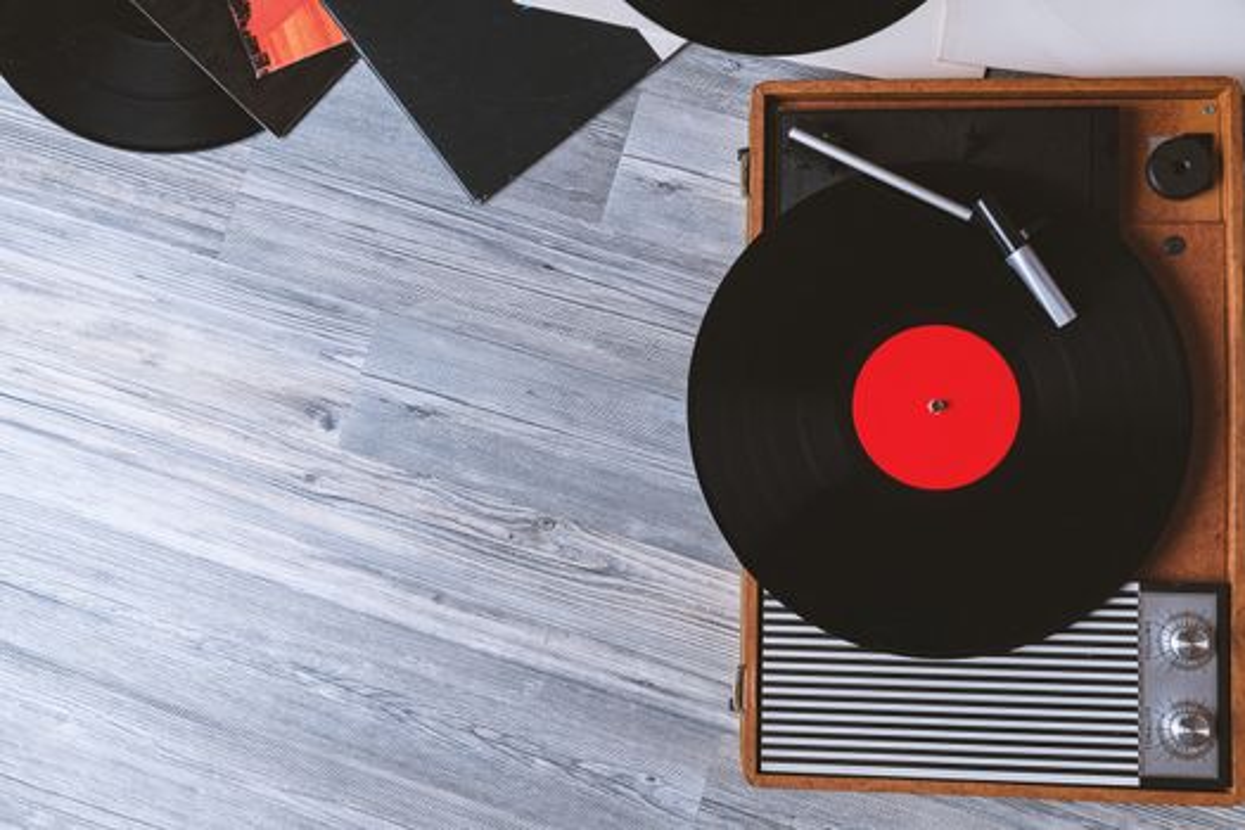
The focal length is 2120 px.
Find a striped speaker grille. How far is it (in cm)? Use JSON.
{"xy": [954, 707], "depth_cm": 128.0}
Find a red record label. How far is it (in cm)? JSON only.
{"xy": [935, 406], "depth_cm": 127.1}
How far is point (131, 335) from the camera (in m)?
1.60
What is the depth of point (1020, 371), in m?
1.26
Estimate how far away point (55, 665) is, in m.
1.60
